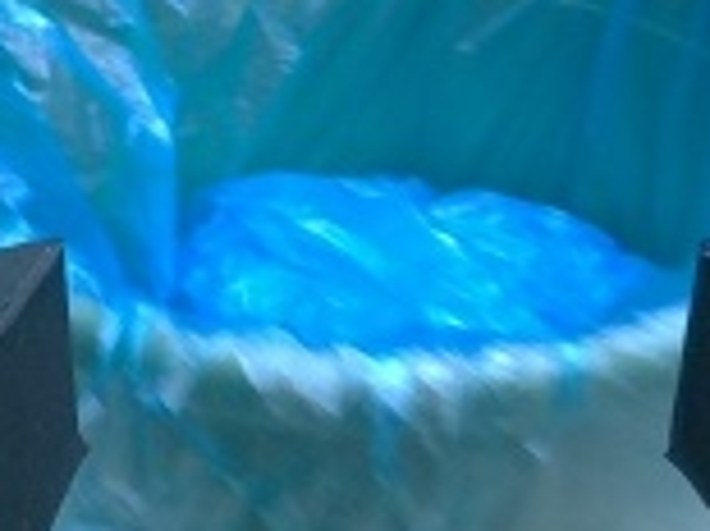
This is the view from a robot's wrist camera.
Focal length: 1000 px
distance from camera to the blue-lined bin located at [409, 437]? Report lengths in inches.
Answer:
5.8 inches
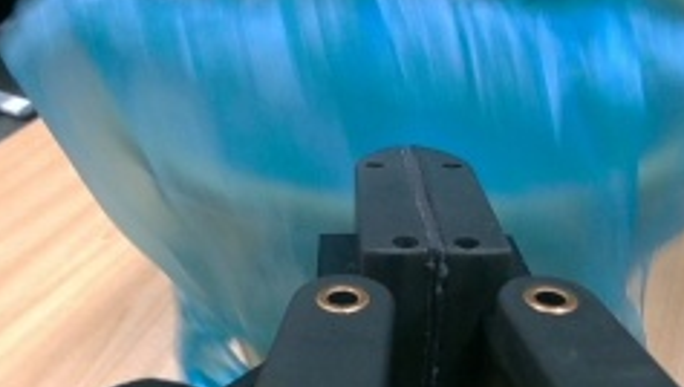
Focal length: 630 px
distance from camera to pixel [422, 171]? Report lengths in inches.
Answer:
4.6 inches
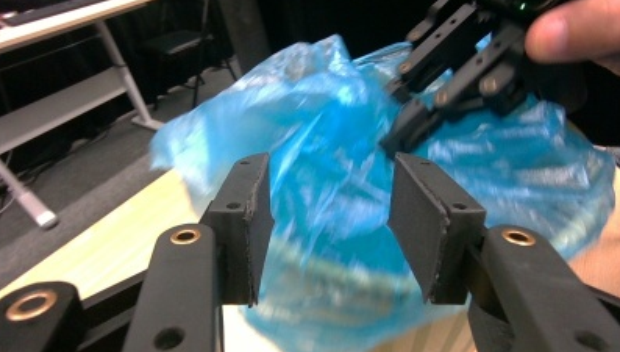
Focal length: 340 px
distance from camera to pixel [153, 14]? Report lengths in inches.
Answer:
84.1 inches
